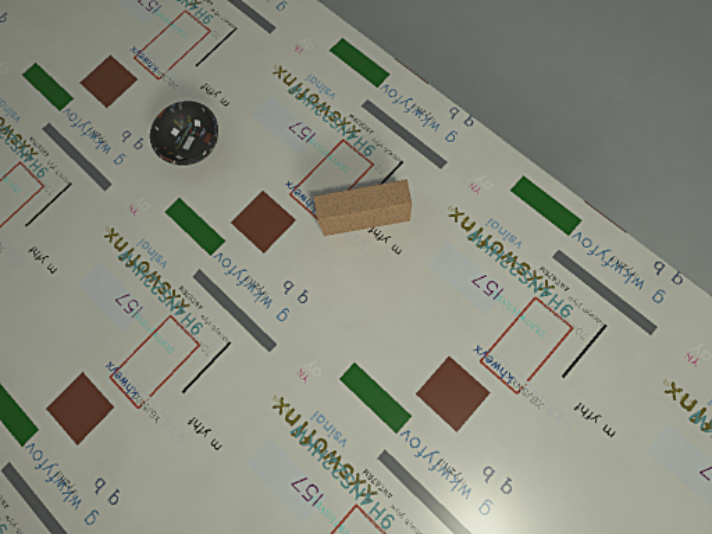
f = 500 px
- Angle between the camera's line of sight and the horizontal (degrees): 76°
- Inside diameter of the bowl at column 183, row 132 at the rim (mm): 73 mm
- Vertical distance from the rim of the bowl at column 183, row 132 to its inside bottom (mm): 25 mm
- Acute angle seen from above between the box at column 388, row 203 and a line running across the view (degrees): 9°
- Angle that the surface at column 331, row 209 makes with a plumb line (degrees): 89°
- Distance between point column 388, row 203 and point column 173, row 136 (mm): 288 mm
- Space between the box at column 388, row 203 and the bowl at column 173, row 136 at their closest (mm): 144 mm
